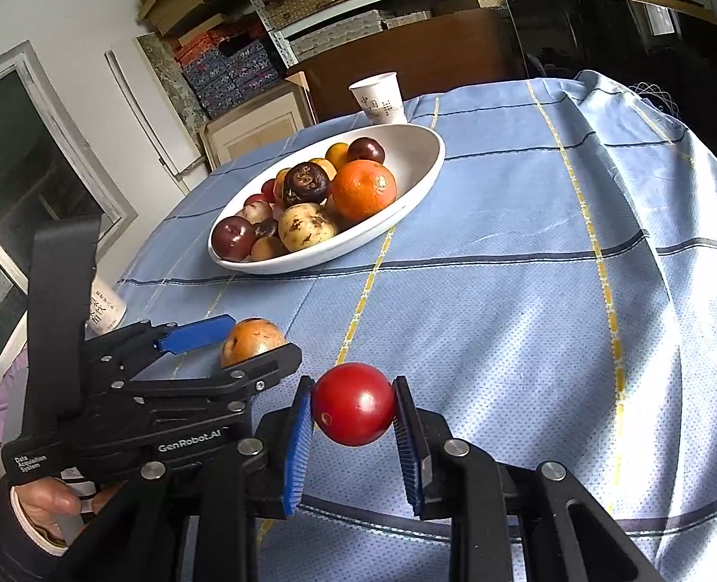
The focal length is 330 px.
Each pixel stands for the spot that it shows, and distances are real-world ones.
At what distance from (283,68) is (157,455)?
5.162 feet

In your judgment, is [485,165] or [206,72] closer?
[485,165]

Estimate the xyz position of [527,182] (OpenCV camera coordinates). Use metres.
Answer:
(0.147, -0.096, 0.247)

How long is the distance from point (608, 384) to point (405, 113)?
0.487 metres

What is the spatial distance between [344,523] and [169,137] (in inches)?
69.21

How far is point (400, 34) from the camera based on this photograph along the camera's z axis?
93.9 centimetres

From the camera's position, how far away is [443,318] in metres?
0.187

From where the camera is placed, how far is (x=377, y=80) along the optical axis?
426mm

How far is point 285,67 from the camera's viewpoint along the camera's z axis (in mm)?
1208

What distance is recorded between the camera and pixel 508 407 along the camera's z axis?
13.6 centimetres

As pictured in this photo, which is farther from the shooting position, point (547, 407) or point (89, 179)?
point (89, 179)

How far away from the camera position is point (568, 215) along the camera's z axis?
0.202 metres

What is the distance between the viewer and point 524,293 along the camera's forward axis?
17.5 cm

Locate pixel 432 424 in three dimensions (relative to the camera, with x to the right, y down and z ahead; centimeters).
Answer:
(2.3, 4.0, 9.1)

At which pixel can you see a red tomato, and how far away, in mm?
[352, 405], 100 mm

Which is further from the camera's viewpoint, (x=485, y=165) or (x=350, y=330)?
(x=485, y=165)

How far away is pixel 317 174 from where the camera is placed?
0.276 metres

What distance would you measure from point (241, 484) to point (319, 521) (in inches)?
3.67

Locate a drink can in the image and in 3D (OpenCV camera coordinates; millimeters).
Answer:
(105, 307), at (-345, 19, 348)
